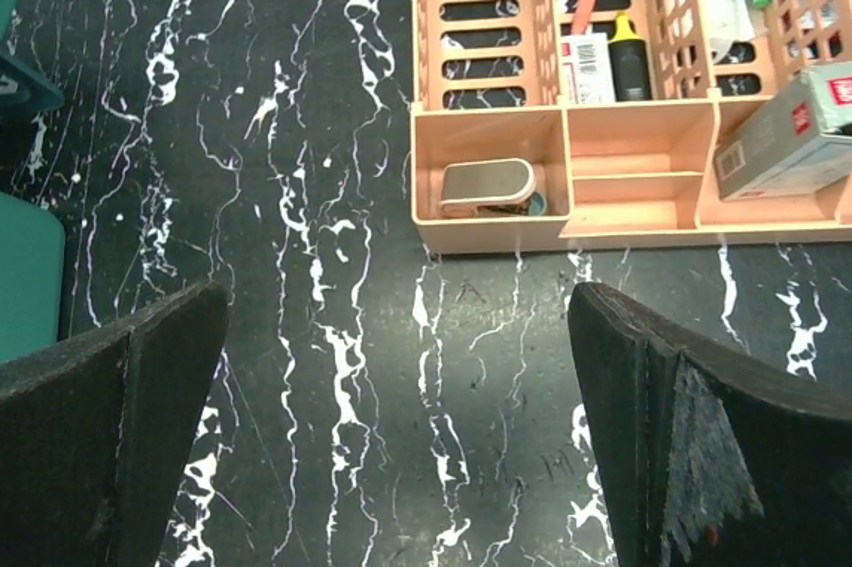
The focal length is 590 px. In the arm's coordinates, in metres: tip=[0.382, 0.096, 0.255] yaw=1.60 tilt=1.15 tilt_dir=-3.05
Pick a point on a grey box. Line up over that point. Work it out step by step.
Grey box: at (833, 122)
Where the gripper would land: (454, 348)
Error right in the picture ≈ 0.172 m
Error up in the picture ≈ 0.083 m
Picture right, in the arm's axes = (cos(yaw), sin(yaw)) = (cos(1.60), sin(1.60)) = (-0.029, 1.000)
Picture up, in the arm's axes = (-sin(yaw), cos(yaw)) = (-1.000, -0.029)
Move = error right × picture right + error up × picture up = 0.172 × (-0.029, 1.000) + 0.083 × (-1.000, -0.029) = (-0.088, 0.170) m
Target = tip + move = (0.382, 0.096) + (-0.088, 0.170) = (0.294, 0.266) m
Distance to move = √((-0.088)² + 0.170²) = 0.191 m
Already lined up (within 0.02 m)? 0.191 ≥ 0.02, so no
